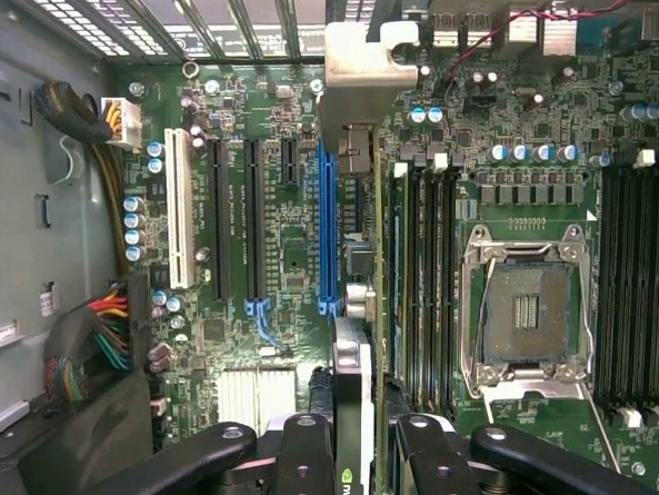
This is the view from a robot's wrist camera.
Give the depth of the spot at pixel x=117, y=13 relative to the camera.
Roughly 7.2 inches.

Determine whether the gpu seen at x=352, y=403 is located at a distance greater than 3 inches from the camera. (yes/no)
Yes.

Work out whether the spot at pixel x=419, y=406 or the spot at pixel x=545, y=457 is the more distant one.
The spot at pixel x=419, y=406.

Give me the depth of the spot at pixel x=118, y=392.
Roughly 7.9 inches.

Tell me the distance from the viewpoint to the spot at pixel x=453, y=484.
Roughly 3.1 inches.

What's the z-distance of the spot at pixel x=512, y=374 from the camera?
Roughly 9.9 inches.

